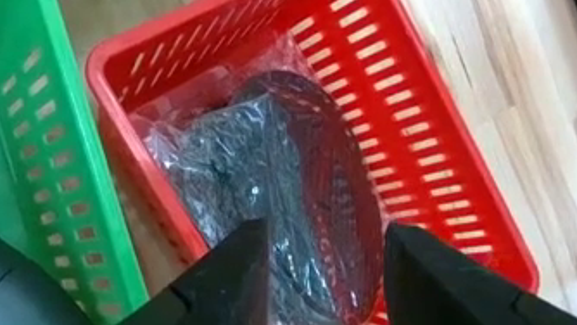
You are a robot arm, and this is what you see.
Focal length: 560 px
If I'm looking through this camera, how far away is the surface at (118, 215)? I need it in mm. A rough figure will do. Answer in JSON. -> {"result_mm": 139}
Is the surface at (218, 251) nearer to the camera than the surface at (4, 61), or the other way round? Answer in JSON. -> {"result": "surface at (218, 251)"}
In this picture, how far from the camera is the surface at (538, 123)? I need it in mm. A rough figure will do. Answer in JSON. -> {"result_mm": 329}
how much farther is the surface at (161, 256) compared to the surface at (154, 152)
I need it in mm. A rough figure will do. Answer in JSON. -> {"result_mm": 42}
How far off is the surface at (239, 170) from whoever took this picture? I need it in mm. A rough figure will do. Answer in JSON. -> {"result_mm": 171}
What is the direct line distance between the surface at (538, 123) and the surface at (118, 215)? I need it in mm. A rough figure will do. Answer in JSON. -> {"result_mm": 270}
